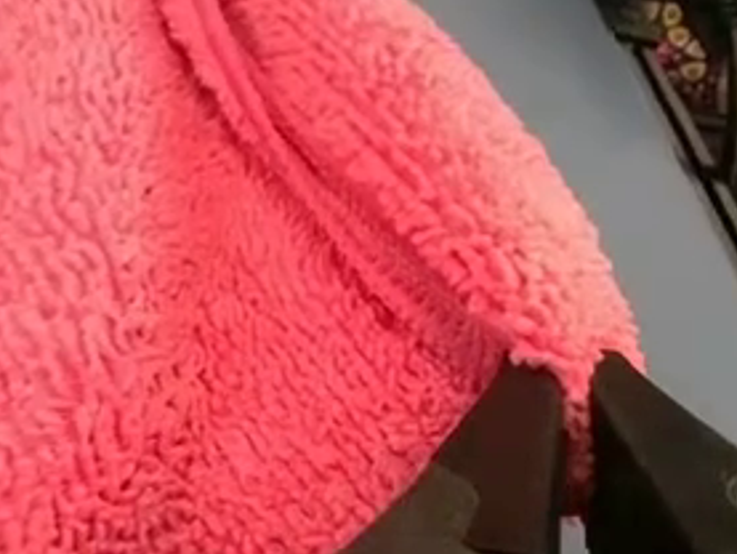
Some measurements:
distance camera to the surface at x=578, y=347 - 99 mm.
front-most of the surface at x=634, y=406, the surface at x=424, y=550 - The surface at x=424, y=550.
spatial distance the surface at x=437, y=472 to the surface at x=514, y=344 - 30 mm.
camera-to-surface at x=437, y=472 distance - 74 mm.
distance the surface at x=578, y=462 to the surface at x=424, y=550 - 36 mm.
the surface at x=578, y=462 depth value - 92 mm.
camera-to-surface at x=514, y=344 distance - 101 mm.
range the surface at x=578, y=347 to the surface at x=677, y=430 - 21 mm.
